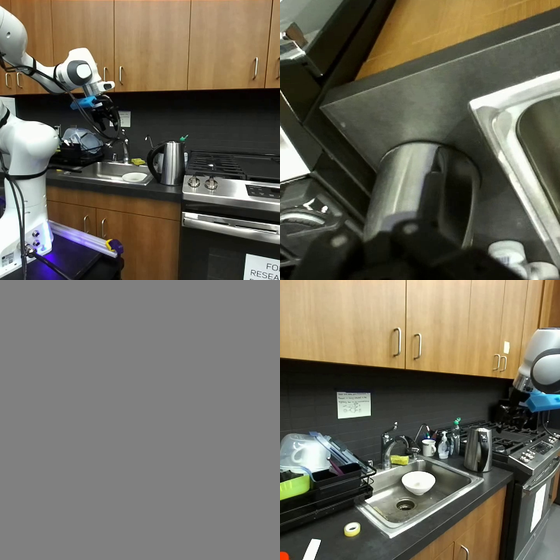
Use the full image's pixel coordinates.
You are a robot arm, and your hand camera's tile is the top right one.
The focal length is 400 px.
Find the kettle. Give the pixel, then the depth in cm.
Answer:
(401, 183), 53.2 cm

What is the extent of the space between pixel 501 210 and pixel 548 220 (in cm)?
7.8

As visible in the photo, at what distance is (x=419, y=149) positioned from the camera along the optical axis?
556 millimetres

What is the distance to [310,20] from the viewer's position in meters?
0.70

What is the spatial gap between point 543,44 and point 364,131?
269 millimetres

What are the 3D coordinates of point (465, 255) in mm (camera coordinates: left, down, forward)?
(-11, 28, 94)

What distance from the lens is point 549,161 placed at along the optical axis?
0.64m

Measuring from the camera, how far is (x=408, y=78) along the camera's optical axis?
0.50 m

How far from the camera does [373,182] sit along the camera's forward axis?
2.028 feet

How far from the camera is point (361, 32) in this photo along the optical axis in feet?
2.37

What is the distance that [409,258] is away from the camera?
0.348ft

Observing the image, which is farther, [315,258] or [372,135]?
[372,135]

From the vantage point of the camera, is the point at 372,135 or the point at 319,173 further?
the point at 372,135

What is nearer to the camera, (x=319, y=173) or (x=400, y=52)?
(x=319, y=173)

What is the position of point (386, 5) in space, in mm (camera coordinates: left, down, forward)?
(66, -274, 846)

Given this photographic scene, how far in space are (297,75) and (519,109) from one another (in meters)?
0.29

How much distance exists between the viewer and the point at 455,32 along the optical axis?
1.970ft

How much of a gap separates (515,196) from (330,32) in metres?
0.38
